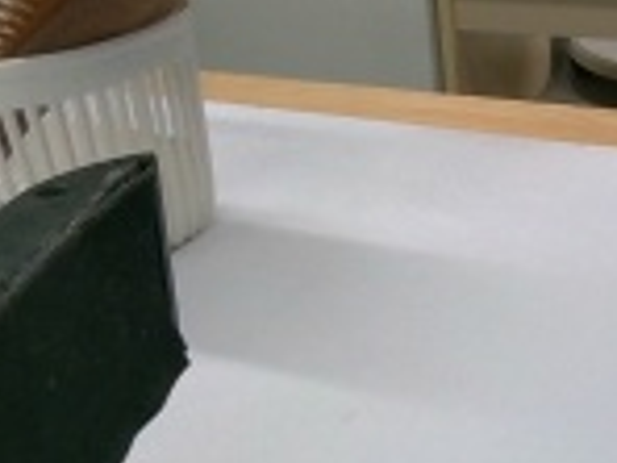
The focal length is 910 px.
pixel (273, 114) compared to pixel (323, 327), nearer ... pixel (323, 327)
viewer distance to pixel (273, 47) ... 181.7 centimetres
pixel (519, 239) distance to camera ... 38.5 centimetres
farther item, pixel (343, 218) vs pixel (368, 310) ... pixel (343, 218)
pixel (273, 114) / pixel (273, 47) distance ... 129.9 centimetres
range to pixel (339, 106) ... 61.0 centimetres
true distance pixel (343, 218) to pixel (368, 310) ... 7.8 centimetres
